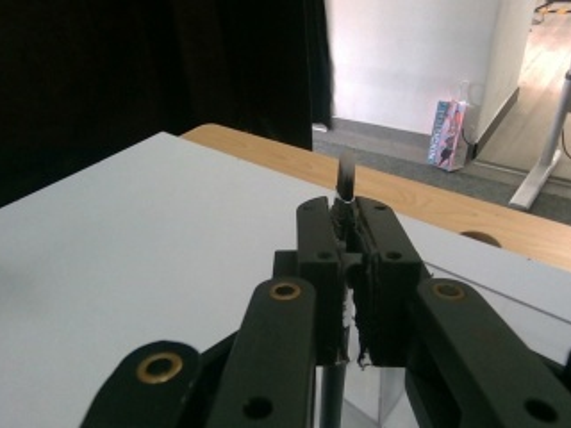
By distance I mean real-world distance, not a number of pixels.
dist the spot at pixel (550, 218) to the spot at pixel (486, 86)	0.56 m
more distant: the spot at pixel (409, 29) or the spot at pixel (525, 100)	The spot at pixel (525, 100)
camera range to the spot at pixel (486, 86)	1.48 m
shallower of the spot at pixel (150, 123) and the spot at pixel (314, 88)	The spot at pixel (150, 123)
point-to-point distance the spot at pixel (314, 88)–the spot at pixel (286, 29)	0.64 m
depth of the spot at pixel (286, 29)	1.35 m
